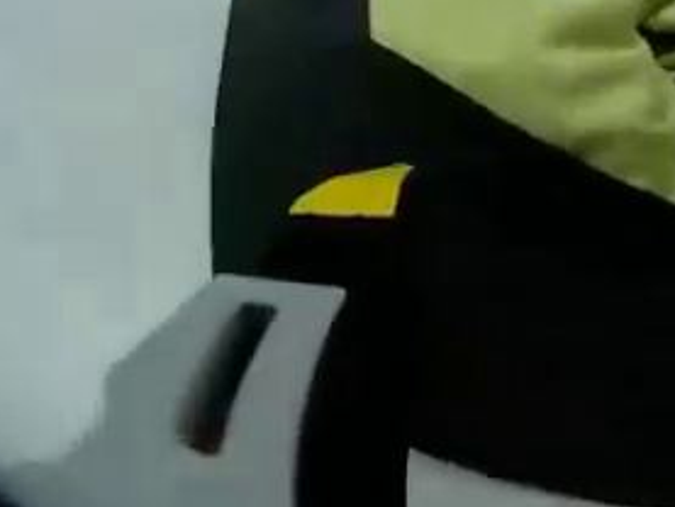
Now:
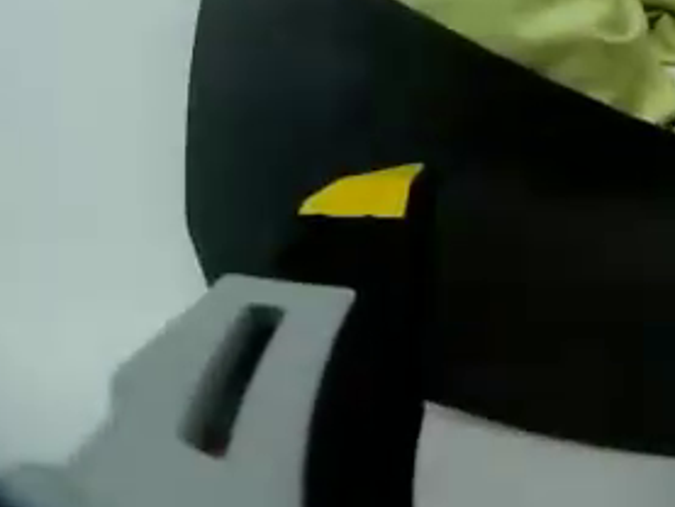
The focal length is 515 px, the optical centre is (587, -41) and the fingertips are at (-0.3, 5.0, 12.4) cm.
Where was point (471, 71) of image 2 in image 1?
[510, 153]
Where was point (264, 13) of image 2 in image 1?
[291, 64]
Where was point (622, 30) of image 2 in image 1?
[661, 118]
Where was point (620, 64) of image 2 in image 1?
[657, 150]
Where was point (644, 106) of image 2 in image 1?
out of view
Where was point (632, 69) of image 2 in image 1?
[668, 154]
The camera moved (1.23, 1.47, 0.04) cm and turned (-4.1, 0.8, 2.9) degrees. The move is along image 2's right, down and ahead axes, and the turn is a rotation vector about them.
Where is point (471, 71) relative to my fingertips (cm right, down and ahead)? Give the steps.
Match in image 1: (510, 153)
Lens distortion: too large to triangulate
Depth ~ 14.8 cm
Right of the camera ~ -3.5 cm
Down from the camera ~ 3.3 cm
From the fingertips = (right, down, depth) - fingertips = (-3.5, 3.3, 14.8) - (-0.3, 5.0, 12.4) = (-3.2, -1.7, 2.4) cm
Would the fingertips close on that exact spot? no
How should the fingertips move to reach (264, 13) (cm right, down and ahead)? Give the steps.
Match in image 1: (291, 64)
Lens distortion: too large to triangulate
Depth ~ 16.9 cm
Right of the camera ~ -12.4 cm
Down from the camera ~ 2.1 cm
From the fingertips = (right, down, depth) - fingertips = (-12.4, 2.1, 16.9) - (-0.3, 5.0, 12.4) = (-12.1, -2.9, 4.5) cm
Would the fingertips close on that exact spot? no
